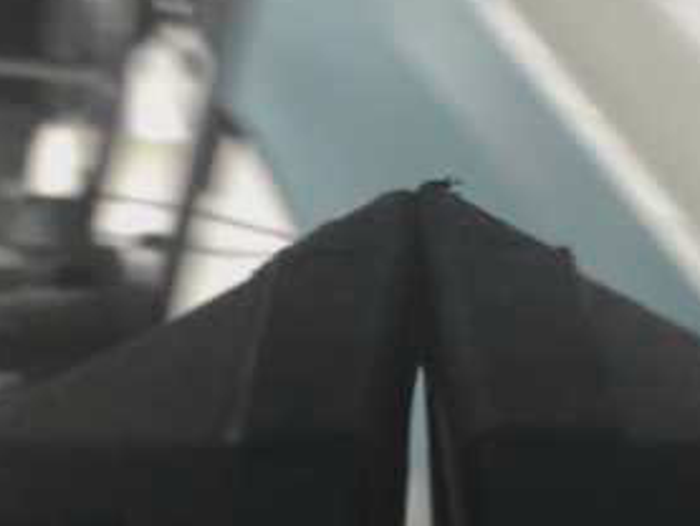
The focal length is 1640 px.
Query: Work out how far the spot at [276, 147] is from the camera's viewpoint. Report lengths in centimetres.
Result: Its depth is about 74.4 cm.
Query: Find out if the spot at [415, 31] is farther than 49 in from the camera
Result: no
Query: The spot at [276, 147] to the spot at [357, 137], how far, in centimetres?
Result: Estimated: 8.9 cm.
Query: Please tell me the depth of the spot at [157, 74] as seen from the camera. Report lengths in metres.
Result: The depth is 0.920 m.
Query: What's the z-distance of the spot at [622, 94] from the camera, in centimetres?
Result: Its depth is about 44.2 cm.
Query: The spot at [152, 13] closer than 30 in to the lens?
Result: no
